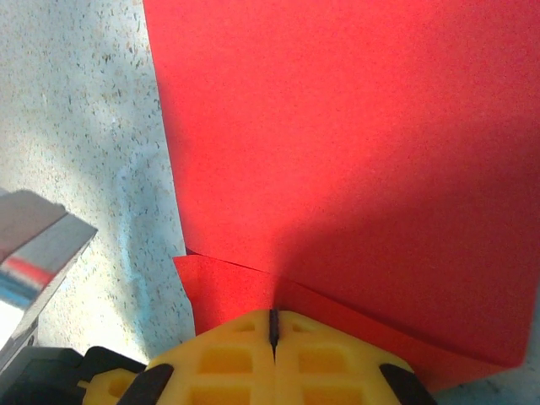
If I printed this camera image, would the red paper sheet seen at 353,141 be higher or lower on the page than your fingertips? higher
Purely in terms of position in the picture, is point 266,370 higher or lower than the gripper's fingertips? lower
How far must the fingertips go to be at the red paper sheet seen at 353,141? 5.6 centimetres
